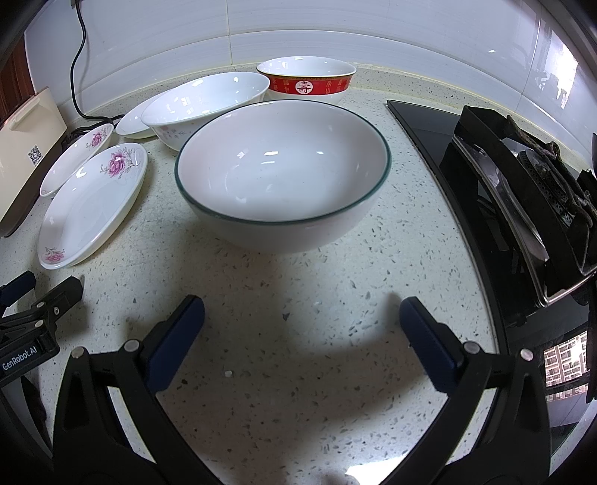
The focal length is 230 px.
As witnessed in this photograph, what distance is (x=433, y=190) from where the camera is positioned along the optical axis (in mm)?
163

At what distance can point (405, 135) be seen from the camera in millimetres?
210

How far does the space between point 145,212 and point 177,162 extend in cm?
9.4

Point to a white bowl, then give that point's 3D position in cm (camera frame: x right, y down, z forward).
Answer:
[205,99], at (-9.5, -13.6, 18.7)

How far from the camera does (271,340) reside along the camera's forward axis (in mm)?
104

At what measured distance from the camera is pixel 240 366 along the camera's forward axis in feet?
0.32

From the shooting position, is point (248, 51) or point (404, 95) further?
point (404, 95)

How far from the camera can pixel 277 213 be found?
136mm

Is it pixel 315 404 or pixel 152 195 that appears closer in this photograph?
pixel 315 404

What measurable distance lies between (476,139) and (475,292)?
0.15m

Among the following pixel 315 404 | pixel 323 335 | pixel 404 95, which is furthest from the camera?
pixel 404 95

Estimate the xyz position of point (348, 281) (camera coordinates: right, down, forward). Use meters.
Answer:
(0.026, 0.025, 0.122)

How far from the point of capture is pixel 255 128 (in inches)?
5.51

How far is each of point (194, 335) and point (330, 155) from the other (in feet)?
0.44

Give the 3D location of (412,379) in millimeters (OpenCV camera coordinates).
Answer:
(55, 71, 88)

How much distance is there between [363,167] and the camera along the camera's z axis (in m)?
0.12

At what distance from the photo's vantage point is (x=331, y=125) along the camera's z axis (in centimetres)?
13.8

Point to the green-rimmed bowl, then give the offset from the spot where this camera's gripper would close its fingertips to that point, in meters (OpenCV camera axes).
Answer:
[284, 179], offset (-0.012, -0.073, 0.019)

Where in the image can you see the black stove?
[522,194]

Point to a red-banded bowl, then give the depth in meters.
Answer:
(306,80), 0.171 meters

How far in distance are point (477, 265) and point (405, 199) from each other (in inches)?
2.82
